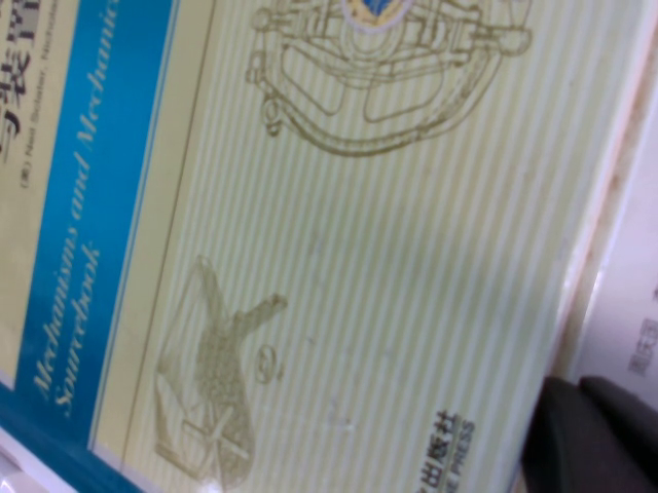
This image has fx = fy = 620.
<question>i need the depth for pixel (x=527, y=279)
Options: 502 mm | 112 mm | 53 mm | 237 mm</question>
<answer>112 mm</answer>
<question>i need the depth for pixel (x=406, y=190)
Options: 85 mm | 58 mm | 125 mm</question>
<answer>125 mm</answer>
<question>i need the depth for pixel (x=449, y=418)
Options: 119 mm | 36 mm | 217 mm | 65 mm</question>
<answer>119 mm</answer>
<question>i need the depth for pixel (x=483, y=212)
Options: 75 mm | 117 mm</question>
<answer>117 mm</answer>
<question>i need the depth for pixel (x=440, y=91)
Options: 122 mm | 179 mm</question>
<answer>122 mm</answer>
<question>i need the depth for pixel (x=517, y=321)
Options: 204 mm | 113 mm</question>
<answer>113 mm</answer>
